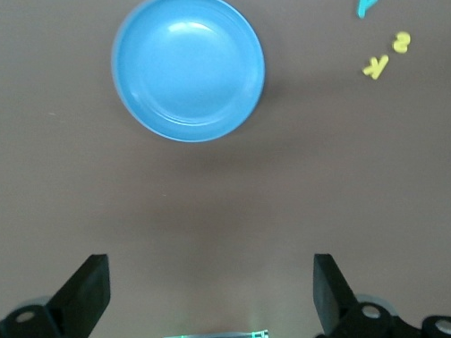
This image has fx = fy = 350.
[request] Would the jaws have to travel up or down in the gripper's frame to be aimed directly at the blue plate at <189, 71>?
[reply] up
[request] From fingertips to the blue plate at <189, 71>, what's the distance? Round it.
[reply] 13 in
